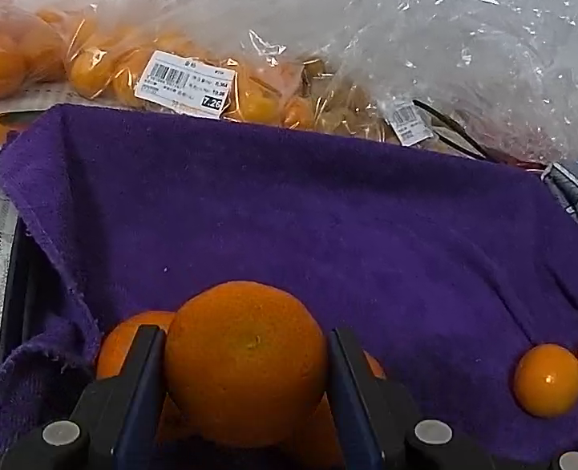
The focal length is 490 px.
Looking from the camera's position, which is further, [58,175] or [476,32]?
[476,32]

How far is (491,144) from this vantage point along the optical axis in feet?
1.215

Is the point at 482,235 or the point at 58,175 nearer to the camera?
the point at 58,175

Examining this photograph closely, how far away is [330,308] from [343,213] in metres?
0.076

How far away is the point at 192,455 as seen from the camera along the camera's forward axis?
5.64 inches

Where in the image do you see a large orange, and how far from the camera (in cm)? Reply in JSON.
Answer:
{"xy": [244, 363], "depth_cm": 10.4}

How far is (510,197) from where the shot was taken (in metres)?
0.317

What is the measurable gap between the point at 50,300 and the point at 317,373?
0.087 meters

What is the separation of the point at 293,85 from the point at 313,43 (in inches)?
2.13

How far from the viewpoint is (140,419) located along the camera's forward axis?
0.086m

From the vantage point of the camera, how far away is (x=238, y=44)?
0.319 metres

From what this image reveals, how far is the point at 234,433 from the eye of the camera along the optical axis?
4.22 inches

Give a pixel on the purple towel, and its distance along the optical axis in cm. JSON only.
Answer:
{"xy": [293, 219], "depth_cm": 25.7}

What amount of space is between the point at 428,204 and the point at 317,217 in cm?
8.3

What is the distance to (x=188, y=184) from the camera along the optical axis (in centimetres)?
23.7

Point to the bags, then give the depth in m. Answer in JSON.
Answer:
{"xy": [172, 66], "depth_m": 0.297}

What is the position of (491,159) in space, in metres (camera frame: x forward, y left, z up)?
(0.356, -0.157, 0.057)

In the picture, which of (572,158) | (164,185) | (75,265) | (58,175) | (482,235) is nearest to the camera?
(75,265)

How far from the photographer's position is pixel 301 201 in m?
0.268

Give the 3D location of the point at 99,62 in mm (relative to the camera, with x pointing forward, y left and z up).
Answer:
(286, 121, 110)
